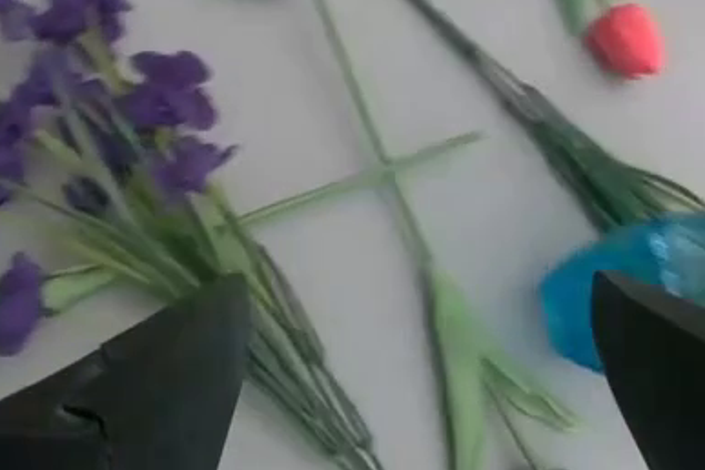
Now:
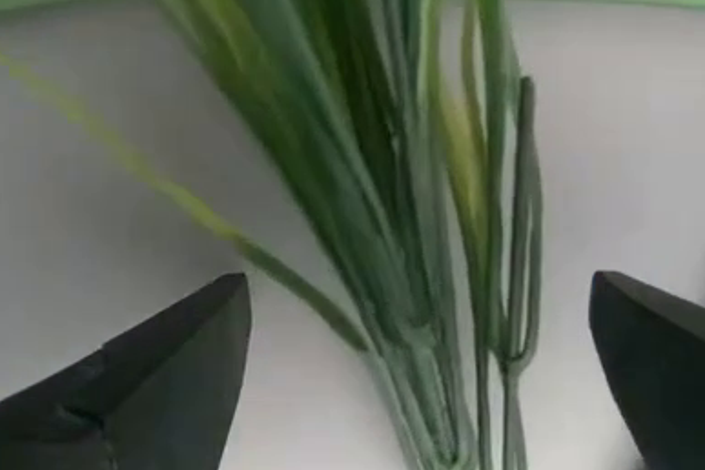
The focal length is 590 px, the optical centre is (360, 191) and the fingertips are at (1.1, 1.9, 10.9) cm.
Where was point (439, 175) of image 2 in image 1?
[251, 297]
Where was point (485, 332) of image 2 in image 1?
[304, 356]
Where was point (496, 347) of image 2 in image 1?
[313, 360]
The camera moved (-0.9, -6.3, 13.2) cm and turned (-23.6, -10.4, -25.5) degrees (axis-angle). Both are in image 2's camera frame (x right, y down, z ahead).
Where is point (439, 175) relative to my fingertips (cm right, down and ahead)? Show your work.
Same point in image 1: (251, 297)
Lens distortion: small
Corrected for the turn = (251, 297) rotated by (23.6, 10.4, 25.5) degrees = (375, 24)
Disparity in y = 24 - 175 = -151 px
Pixels from centre = 24 - 191 = -167 px
Depth = (focal length * move down - pixels from centre * move ahead) / disparity = (590 * (-6.3) - (-167) * 13.2) / (-151) = (-3717 - (-2204.4)) / (-151) = -1512.6 / (-151) = 10.0 cm
Right of the camera = (x - centre x) * depth / focal length = (439 - 360) * 10.0 / 590 = 1.3 cm
Down from the camera = (y - centre y) * depth / focal length = (175 - 191) * 10.0 / 590 = -0.3 cm
From the fingertips = (right, down, depth) - fingertips = (1.3, -0.3, 10.0) - (1.1, 1.9, 10.9) = (0.2, -2.2, -0.9) cm
Between the fingers? no
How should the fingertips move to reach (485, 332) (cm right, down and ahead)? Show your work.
Same point in image 1: (304, 356)
Lens distortion: small
Corrected for the turn = (304, 356) rotated by (23.6, 10.4, 25.5) degrees = (399, 100)
Disparity in y = 100 - 332 = -232 px
Pixels from centre = 100 - 191 = -91 px
Depth = (focal length * move down - pixels from centre * move ahead) / disparity = (590 * (-6.3) - (-91) * 13.2) / (-232) = (-3717 - (-1201.2)) / (-232) = -2515.8 / (-232) = 10.8 cm
Right of the camera = (x - centre x) * depth / focal length = (485 - 360) * 10.8 / 590 = 2.3 cm
Down from the camera = (y - centre y) * depth / focal length = (332 - 191) * 10.8 / 590 = 2.6 cm
From the fingertips = (right, down, depth) - fingertips = (2.3, 2.6, 10.8) - (1.1, 1.9, 10.9) = (1.2, 0.7, -0.1) cm
Between the fingers? yes
